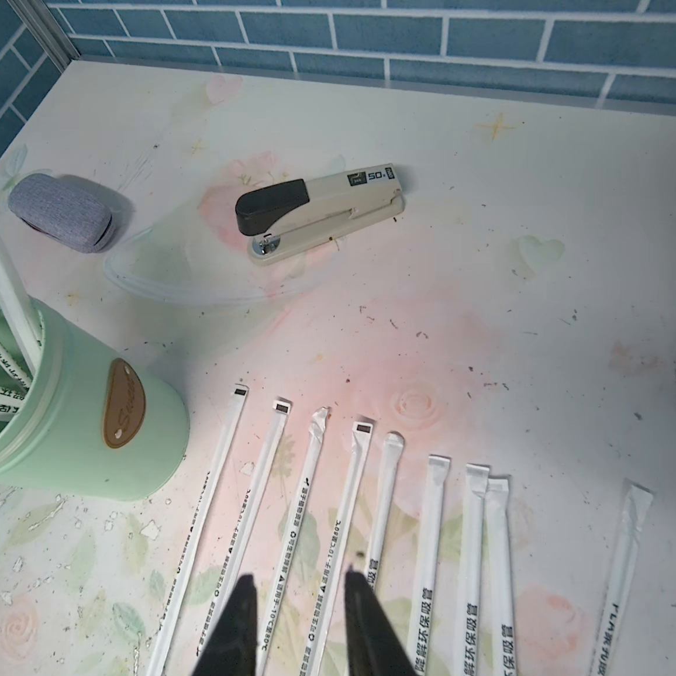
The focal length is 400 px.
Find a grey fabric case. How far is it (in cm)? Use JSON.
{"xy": [60, 210], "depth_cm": 45.3}
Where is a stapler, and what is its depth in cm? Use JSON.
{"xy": [290, 215], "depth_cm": 35.1}
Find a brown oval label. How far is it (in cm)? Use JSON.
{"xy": [123, 422], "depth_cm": 26.9}
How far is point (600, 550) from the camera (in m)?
0.249
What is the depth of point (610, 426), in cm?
27.2
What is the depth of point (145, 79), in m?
0.567
